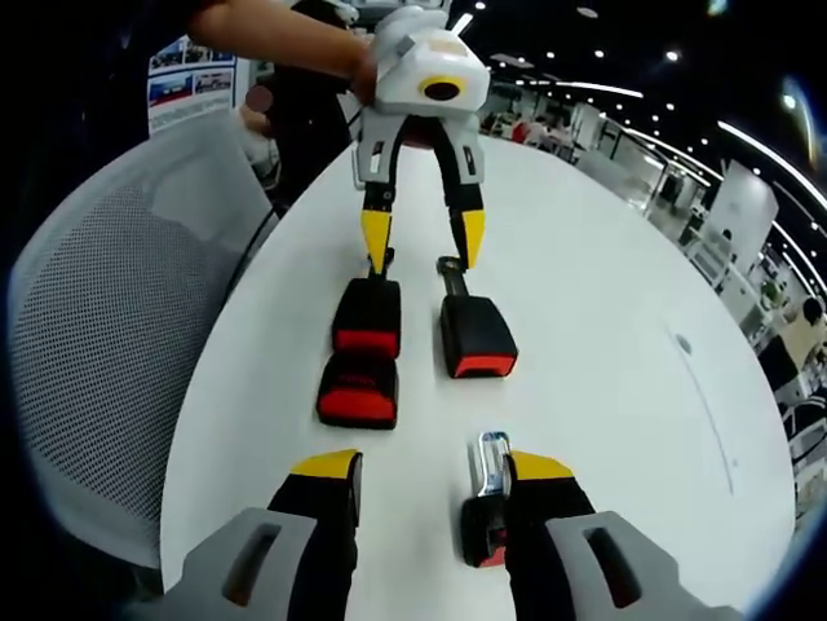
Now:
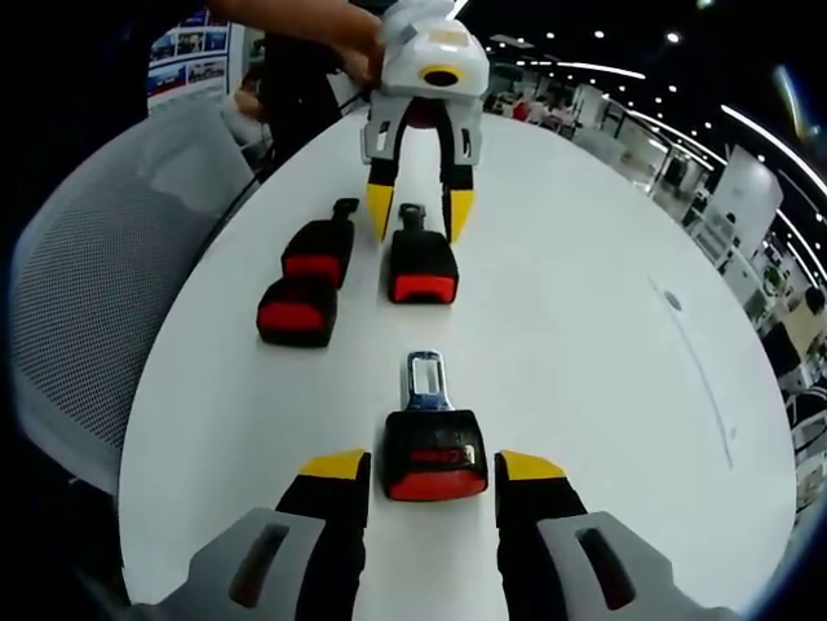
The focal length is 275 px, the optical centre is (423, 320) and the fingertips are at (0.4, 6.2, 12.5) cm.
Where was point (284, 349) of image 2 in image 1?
[344, 430]
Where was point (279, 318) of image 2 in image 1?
[344, 406]
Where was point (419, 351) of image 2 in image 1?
[489, 432]
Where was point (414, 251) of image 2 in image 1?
[469, 322]
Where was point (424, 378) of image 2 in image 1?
[491, 458]
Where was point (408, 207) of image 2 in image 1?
[447, 261]
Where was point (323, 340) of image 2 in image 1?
[390, 425]
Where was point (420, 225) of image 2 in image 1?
[461, 284]
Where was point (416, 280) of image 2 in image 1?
[480, 359]
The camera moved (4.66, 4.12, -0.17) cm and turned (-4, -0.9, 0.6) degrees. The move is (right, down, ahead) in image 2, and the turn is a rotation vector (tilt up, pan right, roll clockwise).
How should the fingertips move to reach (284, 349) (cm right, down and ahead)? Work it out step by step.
Match in image 1: (344, 430)
Lens distortion: too large to triangulate
Depth ≈ 17.0 cm
Right of the camera ≈ -9.4 cm
Down from the camera ≈ 2.0 cm
From the fingertips = (right, down, depth) - fingertips = (-9.4, 2.0, 17.0) - (0.4, 6.2, 12.5) = (-9.8, -4.2, 4.5) cm
Between the fingers? no
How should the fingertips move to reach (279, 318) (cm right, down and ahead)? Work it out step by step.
Match in image 1: (344, 406)
Lens distortion: too large to triangulate
Depth ≈ 15.7 cm
Right of the camera ≈ -9.1 cm
Down from the camera ≈ -0.1 cm
From the fingertips = (right, down, depth) - fingertips = (-9.1, -0.1, 15.7) - (0.4, 6.2, 12.5) = (-9.5, -6.3, 3.2) cm
Between the fingers? no
